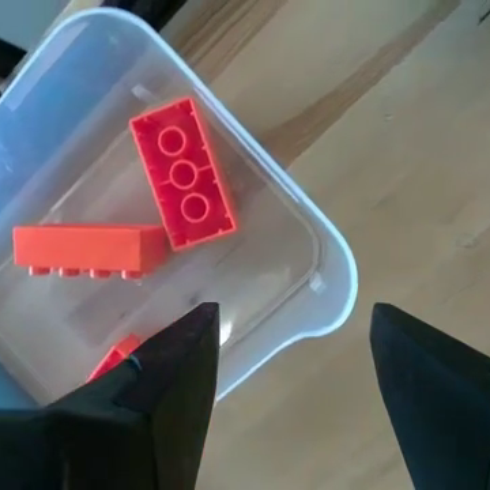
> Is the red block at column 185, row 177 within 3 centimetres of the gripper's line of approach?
No.
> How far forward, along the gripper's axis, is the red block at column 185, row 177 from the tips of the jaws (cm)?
It's 11 centimetres.
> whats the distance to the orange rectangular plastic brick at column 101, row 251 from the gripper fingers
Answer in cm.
Around 13 centimetres, I'd say.
